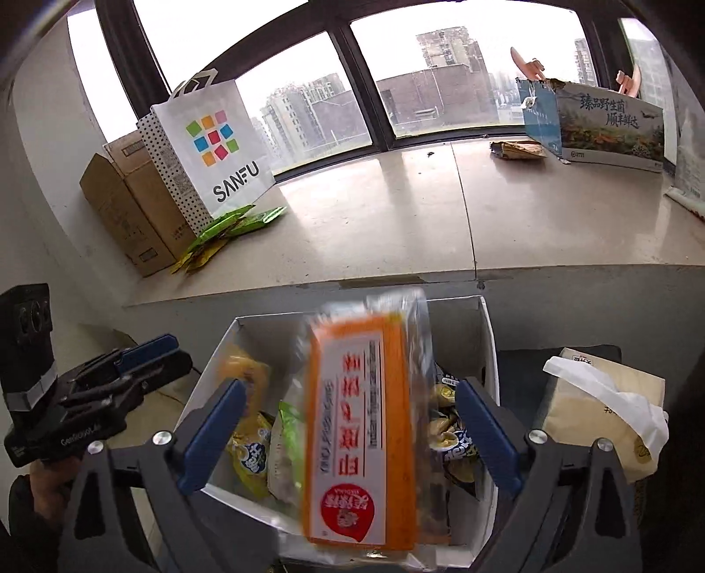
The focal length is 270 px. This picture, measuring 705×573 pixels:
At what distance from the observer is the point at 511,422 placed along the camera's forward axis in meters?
0.072

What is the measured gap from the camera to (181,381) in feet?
2.241

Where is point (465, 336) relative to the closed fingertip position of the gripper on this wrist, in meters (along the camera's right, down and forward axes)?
(0.113, -0.007, 0.113)

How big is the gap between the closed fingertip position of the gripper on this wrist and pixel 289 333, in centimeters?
19.7

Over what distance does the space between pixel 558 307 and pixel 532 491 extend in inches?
9.65

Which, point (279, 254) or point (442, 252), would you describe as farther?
point (279, 254)

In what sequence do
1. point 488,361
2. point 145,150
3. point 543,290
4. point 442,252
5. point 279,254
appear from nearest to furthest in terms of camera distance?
1. point 488,361
2. point 543,290
3. point 442,252
4. point 279,254
5. point 145,150

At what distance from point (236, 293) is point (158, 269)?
489mm

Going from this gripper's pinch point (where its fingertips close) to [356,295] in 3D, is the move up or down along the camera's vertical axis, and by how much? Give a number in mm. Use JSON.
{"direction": "up", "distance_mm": 46}

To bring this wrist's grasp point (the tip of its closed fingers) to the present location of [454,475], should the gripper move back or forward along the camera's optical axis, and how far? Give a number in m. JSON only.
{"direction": "forward", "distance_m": 0.041}

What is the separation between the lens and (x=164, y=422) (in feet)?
2.461

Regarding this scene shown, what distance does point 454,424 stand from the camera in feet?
0.603

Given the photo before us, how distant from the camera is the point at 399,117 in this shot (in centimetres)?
60.1

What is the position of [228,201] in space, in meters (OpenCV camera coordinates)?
(-0.318, -0.277, 0.640)

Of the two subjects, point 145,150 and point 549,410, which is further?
point 145,150

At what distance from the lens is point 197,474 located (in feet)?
0.207

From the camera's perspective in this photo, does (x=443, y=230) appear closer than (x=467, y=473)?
No

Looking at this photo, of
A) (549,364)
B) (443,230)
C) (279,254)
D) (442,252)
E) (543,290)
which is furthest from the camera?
(279,254)

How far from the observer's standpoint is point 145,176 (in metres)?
0.481

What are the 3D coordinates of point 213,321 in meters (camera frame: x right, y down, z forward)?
(-0.238, 0.030, 0.441)

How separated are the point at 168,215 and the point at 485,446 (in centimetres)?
76.1

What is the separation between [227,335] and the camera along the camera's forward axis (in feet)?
1.006

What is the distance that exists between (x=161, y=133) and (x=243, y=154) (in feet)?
0.900

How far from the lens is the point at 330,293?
0.985 ft

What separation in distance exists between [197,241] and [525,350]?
579 millimetres

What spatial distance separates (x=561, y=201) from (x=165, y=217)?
81.1 cm

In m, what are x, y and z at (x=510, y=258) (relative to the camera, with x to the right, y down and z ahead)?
(0.154, -0.044, 0.220)
